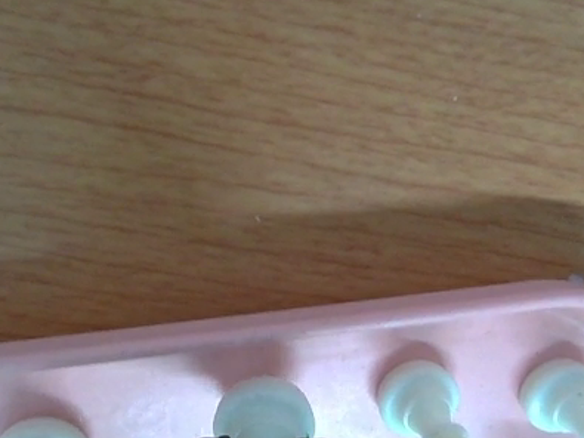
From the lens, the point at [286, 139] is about 97 mm away.
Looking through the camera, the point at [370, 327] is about 108 mm away.
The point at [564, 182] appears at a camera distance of 109 mm.
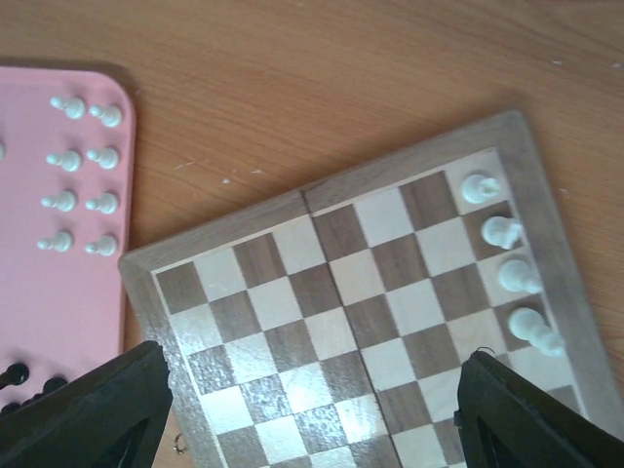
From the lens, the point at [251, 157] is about 278 mm away.
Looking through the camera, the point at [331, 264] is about 250 mm away.
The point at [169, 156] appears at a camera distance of 286 mm.
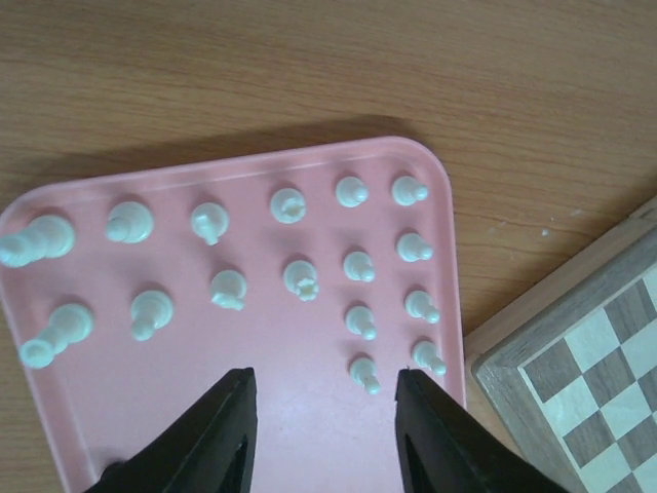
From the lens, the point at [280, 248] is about 211 mm away.
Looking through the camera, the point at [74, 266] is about 191 mm away.
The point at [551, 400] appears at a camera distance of 240 mm.
